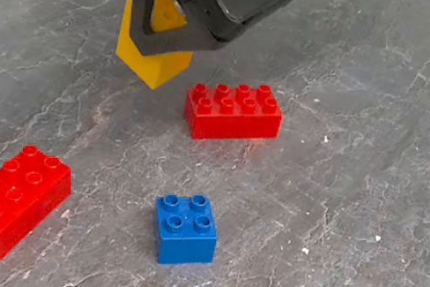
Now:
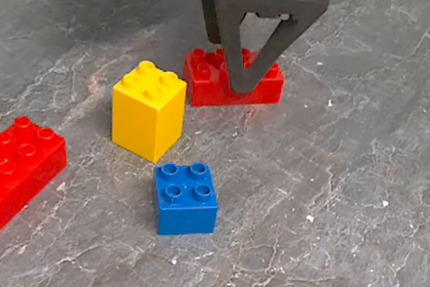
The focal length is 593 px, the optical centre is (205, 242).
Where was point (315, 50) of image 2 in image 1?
[313, 87]
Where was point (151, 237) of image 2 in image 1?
[152, 266]
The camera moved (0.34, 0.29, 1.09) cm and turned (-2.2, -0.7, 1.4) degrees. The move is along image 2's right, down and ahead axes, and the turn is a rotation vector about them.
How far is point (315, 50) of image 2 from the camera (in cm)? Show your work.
In image 1: (313, 87)
Lens distortion: small, but non-square pixels can throw off triangulation
Depth ≈ 46.2 cm
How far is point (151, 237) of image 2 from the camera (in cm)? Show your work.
In image 1: (152, 266)
Lens distortion: small
With the camera's turn undone = (152, 266) rotated by (2.2, 0.7, -1.4) degrees = (160, 244)
Disparity in x = 160 - 151 = 9 px, too small to triangulate
Depth ≈ 32.0 cm
